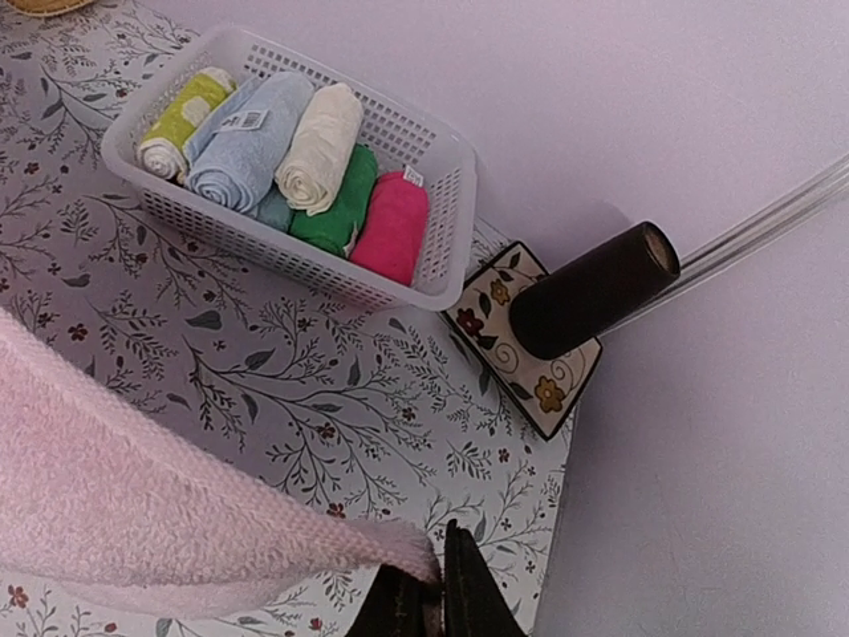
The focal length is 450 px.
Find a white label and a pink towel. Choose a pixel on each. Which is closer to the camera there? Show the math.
White label: at (248, 120), depth: about 35.9 cm
Pink towel: at (388, 248), depth: about 43.0 cm
Depths: 35.9 < 43.0
Closer: white label
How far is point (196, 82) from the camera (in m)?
0.358
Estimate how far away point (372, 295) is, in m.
0.420
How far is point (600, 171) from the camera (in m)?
0.528
